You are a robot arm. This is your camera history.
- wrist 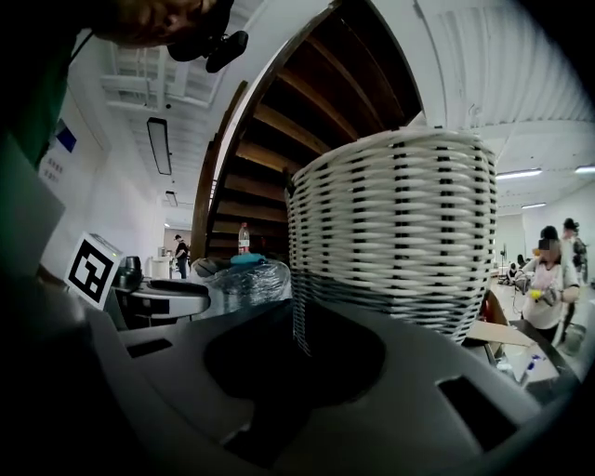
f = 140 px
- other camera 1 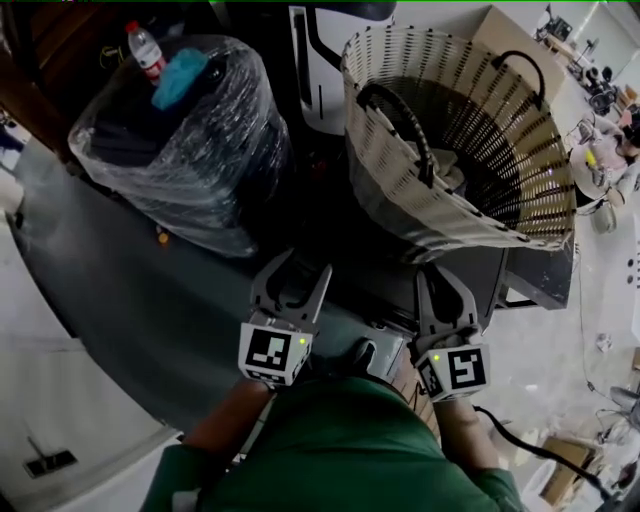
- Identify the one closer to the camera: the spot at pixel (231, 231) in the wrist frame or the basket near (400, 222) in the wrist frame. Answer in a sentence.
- Pretty sure it's the basket near (400, 222) in the wrist frame.
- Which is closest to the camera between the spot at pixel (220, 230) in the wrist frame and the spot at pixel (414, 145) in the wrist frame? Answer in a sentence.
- The spot at pixel (414, 145) in the wrist frame is in front.
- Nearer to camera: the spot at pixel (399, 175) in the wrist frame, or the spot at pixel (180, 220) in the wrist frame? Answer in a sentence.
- The spot at pixel (399, 175) in the wrist frame is the nearer one.
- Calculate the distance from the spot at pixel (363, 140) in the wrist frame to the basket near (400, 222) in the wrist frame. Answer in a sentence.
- That's roughly 7.9 cm.
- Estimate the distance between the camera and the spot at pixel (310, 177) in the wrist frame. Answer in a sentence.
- I'd estimate 15.9 cm.
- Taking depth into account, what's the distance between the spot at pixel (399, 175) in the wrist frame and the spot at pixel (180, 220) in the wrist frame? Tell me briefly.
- Just about 623.0 cm.
